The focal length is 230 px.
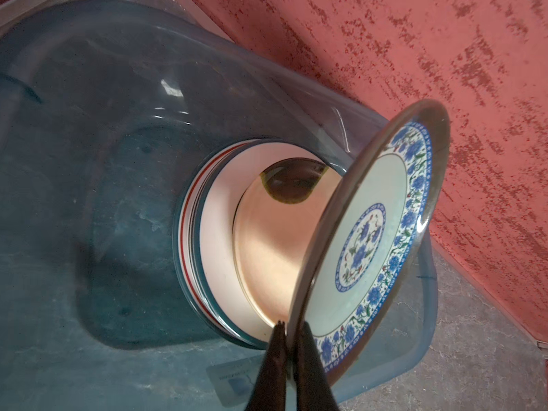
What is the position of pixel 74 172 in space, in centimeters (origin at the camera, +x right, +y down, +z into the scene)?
(-15.6, -2.5, 19.3)

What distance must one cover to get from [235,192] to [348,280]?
0.369 ft

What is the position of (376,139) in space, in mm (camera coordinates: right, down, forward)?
(36, -22, 79)

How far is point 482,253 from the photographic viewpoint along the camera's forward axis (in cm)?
41.9

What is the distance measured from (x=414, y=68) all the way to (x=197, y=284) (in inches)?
11.33

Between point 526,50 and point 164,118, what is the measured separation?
1.084 ft

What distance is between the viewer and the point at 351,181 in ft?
0.244

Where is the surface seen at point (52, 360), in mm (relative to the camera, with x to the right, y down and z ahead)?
(-149, 98, 169)

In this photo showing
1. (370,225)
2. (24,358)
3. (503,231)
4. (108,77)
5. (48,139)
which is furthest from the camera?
(503,231)

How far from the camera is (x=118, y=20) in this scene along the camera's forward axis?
148mm

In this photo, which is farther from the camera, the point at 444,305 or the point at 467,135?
the point at 444,305

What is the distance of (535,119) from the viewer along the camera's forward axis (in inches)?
8.48

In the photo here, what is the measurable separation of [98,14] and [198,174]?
110mm

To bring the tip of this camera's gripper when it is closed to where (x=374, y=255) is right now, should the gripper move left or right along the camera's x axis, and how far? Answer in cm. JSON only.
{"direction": "right", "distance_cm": 6.3}

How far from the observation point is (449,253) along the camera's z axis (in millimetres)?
435

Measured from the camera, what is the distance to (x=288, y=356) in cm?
8.2

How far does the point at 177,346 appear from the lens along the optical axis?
7.98 inches

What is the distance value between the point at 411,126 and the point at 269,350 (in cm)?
10.8

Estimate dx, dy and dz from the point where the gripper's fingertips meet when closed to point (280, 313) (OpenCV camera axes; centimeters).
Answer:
(0.0, 3.2, 9.6)

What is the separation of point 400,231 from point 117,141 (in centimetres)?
24.3

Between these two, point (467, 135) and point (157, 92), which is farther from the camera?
point (467, 135)

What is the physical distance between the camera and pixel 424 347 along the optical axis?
0.225 meters

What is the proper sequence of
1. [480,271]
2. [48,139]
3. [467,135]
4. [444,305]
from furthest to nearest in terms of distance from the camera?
1. [480,271]
2. [444,305]
3. [467,135]
4. [48,139]

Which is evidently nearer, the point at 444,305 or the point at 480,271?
the point at 444,305

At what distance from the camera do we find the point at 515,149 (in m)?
0.245

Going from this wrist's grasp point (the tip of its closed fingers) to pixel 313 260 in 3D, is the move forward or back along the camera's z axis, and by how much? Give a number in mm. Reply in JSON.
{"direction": "back", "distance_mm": 18}

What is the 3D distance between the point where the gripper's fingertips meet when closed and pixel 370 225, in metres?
0.075
